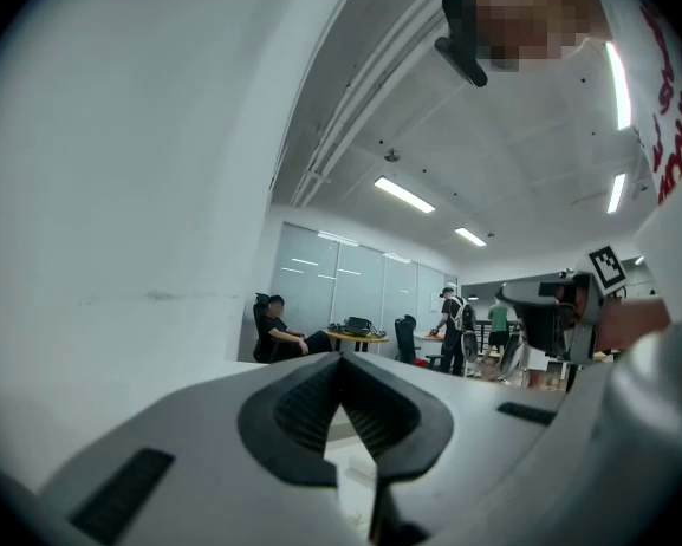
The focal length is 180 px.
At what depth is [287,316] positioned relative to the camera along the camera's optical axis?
2.568m

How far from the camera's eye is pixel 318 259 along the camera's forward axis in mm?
2917

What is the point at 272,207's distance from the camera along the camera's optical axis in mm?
2641

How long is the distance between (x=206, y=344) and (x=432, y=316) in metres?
4.529

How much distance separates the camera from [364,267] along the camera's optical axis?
10.846 feet

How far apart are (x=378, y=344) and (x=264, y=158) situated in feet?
10.838

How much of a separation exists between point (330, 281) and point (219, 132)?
280.4 centimetres

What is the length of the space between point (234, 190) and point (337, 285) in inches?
105.15

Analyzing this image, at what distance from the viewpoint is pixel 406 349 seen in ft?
6.253

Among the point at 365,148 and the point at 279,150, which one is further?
the point at 365,148

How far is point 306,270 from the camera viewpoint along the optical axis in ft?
9.173

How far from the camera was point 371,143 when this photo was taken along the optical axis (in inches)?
95.58

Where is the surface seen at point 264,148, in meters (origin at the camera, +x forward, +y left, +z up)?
(0.560, 0.289, 0.473)

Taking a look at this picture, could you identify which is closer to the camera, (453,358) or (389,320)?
(453,358)

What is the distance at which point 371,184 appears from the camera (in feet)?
10.525

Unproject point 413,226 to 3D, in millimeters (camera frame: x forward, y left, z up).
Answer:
(4130, -1766, 1138)

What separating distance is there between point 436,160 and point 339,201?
73.51 inches

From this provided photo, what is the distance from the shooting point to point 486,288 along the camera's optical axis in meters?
4.554

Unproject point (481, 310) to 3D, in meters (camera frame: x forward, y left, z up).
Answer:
(4.555, -4.225, -1.132)

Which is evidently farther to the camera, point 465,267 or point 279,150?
point 465,267

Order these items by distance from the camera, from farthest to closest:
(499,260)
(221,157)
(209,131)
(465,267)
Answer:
1. (465,267)
2. (499,260)
3. (221,157)
4. (209,131)

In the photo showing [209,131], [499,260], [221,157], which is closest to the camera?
[209,131]

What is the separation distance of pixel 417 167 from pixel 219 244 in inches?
135.69
